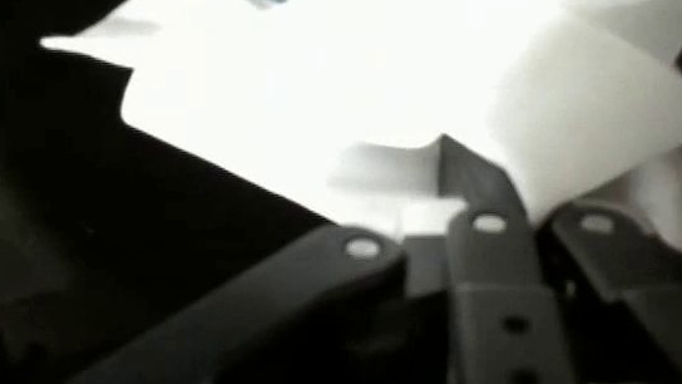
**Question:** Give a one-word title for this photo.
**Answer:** Gripper

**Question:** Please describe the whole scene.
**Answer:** Dark mechanical arms with pale round pivots reach up from the bottom of a blurry, nearly colourless picture. Beyond them is a very bright white shape with angular edges, partly washed out by the light. The area to the left is almost entirely black.

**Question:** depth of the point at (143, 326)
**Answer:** 21.1 centimetres.

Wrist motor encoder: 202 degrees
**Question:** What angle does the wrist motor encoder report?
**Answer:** 202 degrees

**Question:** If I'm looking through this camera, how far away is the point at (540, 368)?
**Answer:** 9.1 centimetres.

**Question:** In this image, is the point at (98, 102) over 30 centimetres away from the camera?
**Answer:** No.

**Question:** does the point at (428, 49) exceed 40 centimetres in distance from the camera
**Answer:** No.

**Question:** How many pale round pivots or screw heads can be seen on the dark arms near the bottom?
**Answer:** Three

